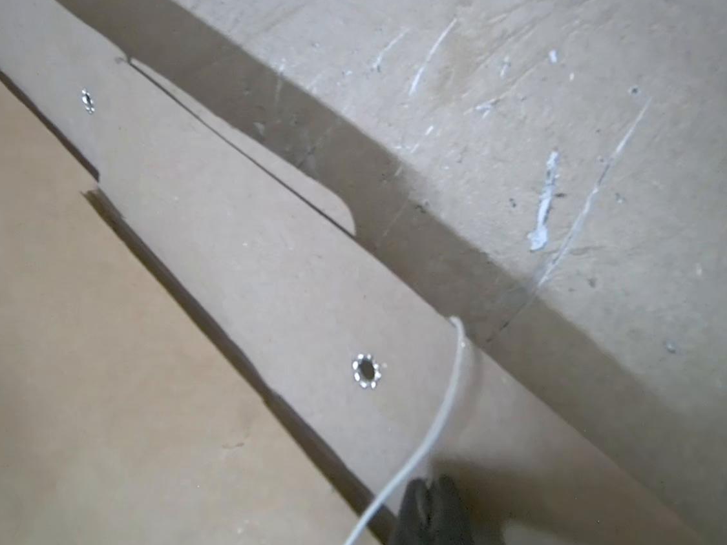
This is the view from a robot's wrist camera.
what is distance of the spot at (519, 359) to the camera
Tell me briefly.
I'd estimate 105 mm.
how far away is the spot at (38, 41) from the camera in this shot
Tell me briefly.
The spot at (38, 41) sits about 189 mm away.
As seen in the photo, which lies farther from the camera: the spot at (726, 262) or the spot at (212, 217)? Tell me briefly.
The spot at (212, 217), I'd say.
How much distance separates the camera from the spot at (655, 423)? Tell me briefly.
It's roughly 91 mm from the lens.
